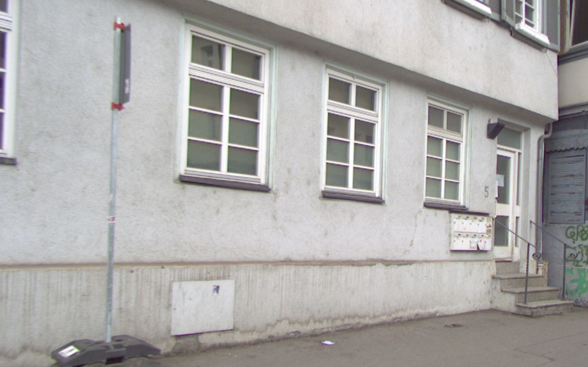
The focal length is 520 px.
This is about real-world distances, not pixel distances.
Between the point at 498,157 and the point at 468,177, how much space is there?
2.82ft

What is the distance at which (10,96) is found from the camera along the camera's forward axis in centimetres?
485

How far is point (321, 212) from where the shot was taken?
673 cm

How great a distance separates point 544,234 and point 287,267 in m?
6.89

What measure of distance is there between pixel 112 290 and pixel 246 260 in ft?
5.03

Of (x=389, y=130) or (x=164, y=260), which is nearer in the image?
(x=164, y=260)

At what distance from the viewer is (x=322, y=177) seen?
6754 millimetres

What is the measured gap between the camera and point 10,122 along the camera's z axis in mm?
4827

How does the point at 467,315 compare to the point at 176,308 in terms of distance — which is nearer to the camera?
the point at 176,308

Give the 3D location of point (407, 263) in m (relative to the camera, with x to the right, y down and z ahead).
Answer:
(1.69, 1.14, 7.53)

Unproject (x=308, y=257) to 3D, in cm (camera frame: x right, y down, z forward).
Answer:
(18, 91, 655)

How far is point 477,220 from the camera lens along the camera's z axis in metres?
8.65

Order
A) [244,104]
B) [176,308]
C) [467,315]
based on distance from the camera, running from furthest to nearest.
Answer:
[467,315] > [244,104] > [176,308]

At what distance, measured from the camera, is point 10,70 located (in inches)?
191

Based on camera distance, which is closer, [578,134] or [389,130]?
[389,130]

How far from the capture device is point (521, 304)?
848 cm

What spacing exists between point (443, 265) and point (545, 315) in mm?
1927

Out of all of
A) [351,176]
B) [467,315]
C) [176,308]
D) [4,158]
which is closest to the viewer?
[4,158]

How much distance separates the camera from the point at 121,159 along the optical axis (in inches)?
208

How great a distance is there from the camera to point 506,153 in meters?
9.70

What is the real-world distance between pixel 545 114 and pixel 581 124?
3.44 ft

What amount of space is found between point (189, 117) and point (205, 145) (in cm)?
37

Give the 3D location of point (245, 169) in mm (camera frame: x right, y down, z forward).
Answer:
(-559, -147, 6237)
